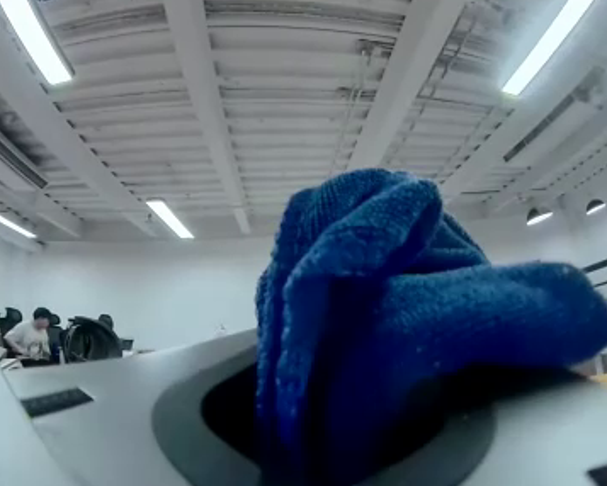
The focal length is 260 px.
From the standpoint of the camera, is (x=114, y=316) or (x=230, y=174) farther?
(x=114, y=316)

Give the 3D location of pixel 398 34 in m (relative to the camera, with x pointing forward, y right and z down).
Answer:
(1.393, 0.673, -1.492)

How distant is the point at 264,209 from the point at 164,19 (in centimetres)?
296.0

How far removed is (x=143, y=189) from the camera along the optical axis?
128.79 inches

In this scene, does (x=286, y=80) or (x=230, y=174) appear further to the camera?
(x=230, y=174)

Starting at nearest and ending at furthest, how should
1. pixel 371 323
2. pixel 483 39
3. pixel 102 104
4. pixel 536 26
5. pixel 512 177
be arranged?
pixel 371 323
pixel 536 26
pixel 483 39
pixel 102 104
pixel 512 177

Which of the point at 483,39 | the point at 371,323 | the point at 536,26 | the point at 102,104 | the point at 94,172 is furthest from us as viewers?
the point at 94,172

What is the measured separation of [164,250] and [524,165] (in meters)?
5.60

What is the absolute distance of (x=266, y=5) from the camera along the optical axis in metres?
1.20

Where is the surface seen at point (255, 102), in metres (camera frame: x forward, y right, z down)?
(2.019, -0.442, -1.203)

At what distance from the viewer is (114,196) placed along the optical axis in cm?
301.4

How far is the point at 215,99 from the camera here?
1.81 metres

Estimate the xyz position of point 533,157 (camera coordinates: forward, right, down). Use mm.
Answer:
(2612, 3177, -1060)

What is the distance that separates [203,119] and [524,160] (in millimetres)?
3998

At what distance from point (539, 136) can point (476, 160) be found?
87.7 centimetres

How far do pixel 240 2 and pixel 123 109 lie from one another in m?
1.53

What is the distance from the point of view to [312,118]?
2251 mm

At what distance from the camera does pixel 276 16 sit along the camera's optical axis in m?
1.28

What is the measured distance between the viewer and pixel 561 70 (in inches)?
52.61

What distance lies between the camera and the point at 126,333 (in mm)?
3442

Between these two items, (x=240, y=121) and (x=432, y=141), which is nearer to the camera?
(x=240, y=121)

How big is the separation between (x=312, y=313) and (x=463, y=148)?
364.3cm

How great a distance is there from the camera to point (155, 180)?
310.5 cm
